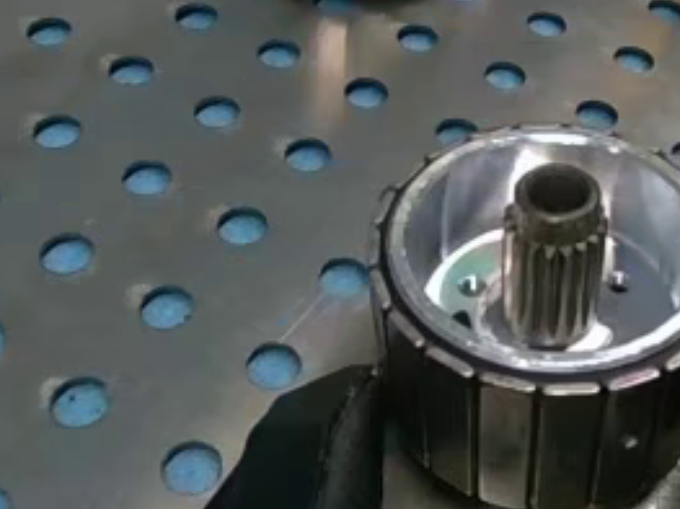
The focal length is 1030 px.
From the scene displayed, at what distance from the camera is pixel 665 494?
11.3cm

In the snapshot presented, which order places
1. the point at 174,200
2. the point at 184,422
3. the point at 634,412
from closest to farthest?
the point at 634,412 → the point at 184,422 → the point at 174,200

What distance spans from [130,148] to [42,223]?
1.8 centimetres

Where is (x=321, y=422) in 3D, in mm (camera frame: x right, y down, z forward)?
(-2, 16, 100)

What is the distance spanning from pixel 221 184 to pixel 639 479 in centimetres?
7.1

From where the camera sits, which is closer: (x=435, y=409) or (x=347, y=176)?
(x=435, y=409)

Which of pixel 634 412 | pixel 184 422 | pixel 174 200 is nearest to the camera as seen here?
pixel 634 412

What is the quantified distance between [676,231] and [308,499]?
5.2cm

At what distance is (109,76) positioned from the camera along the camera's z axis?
161 mm

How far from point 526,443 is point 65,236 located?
71 mm

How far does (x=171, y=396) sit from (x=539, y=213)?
0.050 metres

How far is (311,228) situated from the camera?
5.57 inches

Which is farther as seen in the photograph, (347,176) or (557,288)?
(347,176)

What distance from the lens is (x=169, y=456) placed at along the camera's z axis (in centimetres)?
11.9

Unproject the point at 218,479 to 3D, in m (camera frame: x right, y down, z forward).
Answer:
(-0.013, 0.025, 0.116)

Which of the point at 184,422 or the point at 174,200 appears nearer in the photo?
the point at 184,422

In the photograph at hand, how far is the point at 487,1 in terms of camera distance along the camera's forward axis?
177 millimetres

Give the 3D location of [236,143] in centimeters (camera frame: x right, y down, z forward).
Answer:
(-1.5, -1.6, 15.2)

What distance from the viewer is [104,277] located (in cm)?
13.5

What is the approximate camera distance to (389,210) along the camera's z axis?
12.0 cm

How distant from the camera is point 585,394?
9.3cm

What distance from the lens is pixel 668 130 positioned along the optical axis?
0.513 ft
